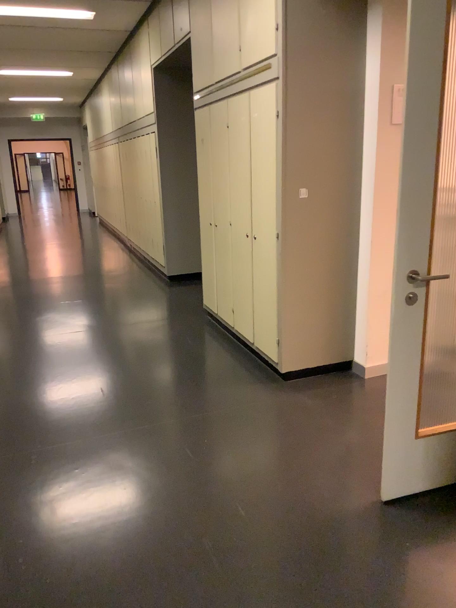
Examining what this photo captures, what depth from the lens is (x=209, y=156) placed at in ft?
13.5

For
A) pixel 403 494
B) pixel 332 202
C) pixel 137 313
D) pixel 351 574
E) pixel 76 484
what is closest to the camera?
pixel 351 574

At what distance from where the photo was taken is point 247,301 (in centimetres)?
365

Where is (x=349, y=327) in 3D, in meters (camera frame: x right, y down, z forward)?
(0.82, 0.20, 3.37)

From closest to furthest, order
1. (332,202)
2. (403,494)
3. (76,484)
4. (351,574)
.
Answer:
(351,574) → (403,494) → (76,484) → (332,202)

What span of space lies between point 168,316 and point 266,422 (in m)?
2.16

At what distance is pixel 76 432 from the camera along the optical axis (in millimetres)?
2740

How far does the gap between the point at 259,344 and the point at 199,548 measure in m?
1.78

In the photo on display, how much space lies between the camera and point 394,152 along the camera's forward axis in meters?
2.97

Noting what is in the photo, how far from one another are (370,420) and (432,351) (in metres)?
0.93

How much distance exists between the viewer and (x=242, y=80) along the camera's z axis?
3260 mm

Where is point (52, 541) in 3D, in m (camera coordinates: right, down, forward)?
(-0.68, 0.95, 1.95)

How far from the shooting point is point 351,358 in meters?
3.44

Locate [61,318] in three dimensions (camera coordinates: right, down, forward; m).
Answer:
(-1.55, 0.20, 4.73)

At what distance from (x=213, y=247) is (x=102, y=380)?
149 centimetres

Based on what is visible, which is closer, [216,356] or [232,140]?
[232,140]

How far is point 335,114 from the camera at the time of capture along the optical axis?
2.97 meters

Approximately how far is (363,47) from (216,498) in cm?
257

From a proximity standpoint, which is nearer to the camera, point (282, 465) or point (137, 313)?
point (282, 465)

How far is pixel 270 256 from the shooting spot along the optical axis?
10.5ft

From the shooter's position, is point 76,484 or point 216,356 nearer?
point 76,484

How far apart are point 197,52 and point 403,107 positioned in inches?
110

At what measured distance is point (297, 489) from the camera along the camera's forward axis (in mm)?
2219
